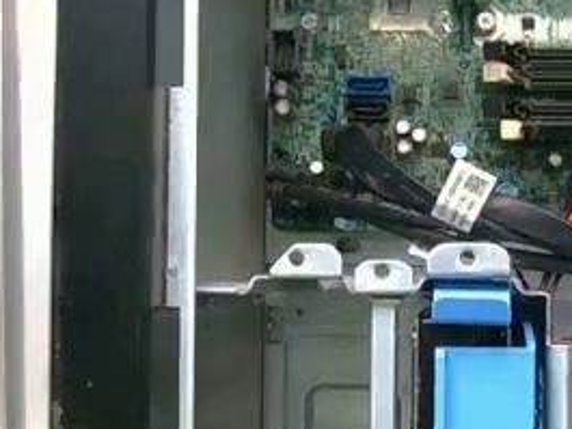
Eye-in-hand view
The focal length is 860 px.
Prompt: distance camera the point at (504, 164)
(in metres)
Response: Looks like 0.311m.

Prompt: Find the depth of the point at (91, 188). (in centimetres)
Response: About 17.6cm.

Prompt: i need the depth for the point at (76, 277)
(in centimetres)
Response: The depth is 17.5cm.

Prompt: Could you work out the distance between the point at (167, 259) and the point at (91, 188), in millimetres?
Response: roughly 20mm

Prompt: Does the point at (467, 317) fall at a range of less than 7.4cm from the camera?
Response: No

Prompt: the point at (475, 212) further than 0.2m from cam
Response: Yes

